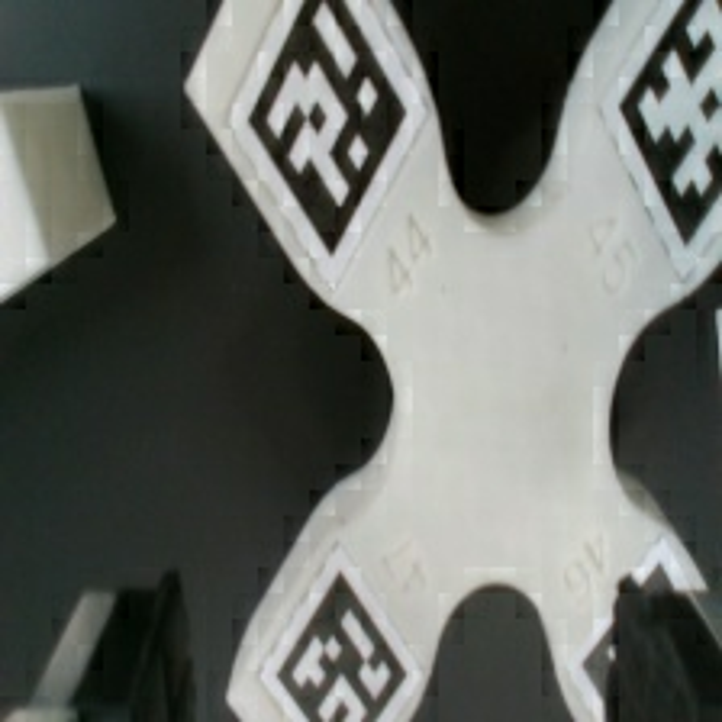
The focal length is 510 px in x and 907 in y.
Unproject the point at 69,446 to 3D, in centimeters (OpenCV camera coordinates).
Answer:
(-8.2, 1.4, 14.2)

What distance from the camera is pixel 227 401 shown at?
139mm

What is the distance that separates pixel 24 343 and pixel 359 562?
9.9 cm

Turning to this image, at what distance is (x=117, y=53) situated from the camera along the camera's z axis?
124 mm

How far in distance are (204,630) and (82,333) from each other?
0.192 feet

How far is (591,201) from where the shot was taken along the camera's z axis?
0.300ft

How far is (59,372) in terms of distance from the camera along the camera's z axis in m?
0.138

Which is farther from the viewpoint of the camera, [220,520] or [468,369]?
[220,520]

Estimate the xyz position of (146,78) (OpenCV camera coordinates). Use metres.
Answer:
(-0.054, -0.038, 0.125)

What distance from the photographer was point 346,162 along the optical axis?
3.53 inches

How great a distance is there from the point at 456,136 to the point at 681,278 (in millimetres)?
53

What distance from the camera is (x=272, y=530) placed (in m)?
0.146

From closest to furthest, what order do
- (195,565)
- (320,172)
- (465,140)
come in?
(320,172) → (465,140) → (195,565)

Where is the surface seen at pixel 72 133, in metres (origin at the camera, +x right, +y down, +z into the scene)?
(-0.067, -0.029, 0.117)

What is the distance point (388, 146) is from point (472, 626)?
94mm

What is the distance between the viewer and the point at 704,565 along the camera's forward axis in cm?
14.5

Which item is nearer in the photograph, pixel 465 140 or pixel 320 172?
pixel 320 172

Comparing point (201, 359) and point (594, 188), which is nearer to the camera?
point (594, 188)

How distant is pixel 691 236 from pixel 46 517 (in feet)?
0.537

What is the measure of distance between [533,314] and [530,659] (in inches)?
3.21

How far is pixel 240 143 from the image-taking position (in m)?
0.089

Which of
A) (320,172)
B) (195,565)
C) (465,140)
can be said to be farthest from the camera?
(195,565)

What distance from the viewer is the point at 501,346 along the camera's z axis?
0.314 ft
